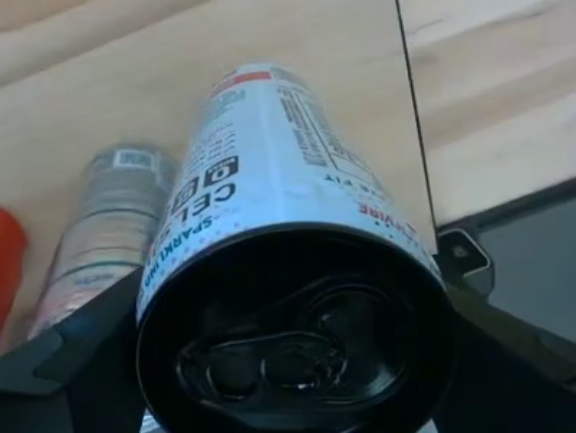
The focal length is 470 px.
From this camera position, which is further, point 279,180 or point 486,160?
point 486,160

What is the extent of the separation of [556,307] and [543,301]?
0.062 feet

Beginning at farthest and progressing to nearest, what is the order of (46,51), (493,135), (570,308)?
(570,308), (493,135), (46,51)

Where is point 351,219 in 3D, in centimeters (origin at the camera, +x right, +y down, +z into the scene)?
(0.9, 0.0, 7.3)

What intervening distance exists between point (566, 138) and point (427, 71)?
0.129 metres

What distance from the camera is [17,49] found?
235 mm

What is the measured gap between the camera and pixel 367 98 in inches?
9.85

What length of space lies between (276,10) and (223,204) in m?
0.169

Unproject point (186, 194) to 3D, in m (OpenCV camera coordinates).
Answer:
(-0.021, -0.004, 0.091)

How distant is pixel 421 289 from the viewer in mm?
77

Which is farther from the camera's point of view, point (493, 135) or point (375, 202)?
point (493, 135)

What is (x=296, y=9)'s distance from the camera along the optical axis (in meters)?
0.219

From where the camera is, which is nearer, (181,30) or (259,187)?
(259,187)

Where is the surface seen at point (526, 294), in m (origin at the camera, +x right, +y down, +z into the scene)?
(0.206, 0.067, 0.430)

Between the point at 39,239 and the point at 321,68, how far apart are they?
17.8cm

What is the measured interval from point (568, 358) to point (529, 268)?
0.380m

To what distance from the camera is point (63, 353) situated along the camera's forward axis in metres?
0.063

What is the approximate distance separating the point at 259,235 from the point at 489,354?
4.1cm

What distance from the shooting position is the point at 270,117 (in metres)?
0.116

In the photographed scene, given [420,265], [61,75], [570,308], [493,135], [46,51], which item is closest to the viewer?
[420,265]

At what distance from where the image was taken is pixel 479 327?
0.263 feet

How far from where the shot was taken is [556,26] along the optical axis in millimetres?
306

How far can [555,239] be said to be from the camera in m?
0.403
